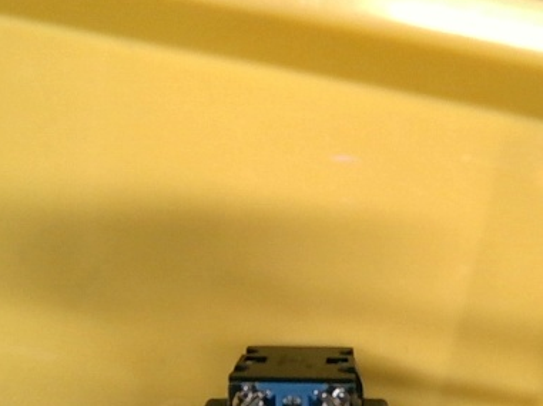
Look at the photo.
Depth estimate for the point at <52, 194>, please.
It's about 17.2 cm away.
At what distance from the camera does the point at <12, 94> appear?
Looks like 17.0 cm.
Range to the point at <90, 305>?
Close to 17.5 cm.
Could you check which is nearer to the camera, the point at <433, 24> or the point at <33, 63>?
Going with the point at <433, 24>.
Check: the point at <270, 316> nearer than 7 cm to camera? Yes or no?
No
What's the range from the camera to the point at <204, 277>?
The depth is 16.9 cm.
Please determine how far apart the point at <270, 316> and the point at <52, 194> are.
I get 7.5 cm.
